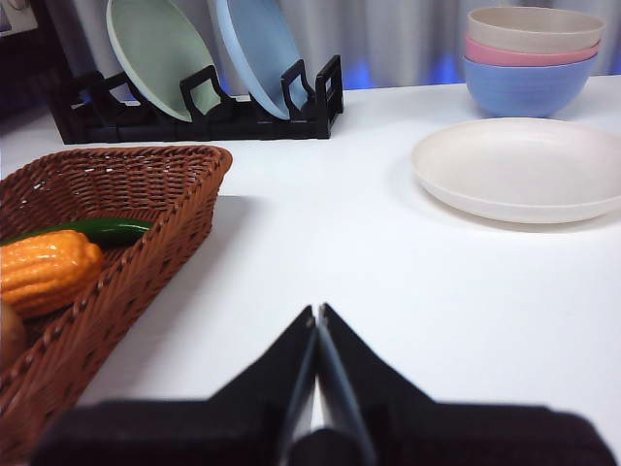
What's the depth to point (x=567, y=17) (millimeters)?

The camera is 532 millimeters from point (x=567, y=17).

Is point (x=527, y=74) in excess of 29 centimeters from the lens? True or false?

true

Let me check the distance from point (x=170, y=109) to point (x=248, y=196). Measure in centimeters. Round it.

22 centimeters or so.

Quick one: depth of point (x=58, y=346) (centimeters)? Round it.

Somewhere near 20 centimeters.

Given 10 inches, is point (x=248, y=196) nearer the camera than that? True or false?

false

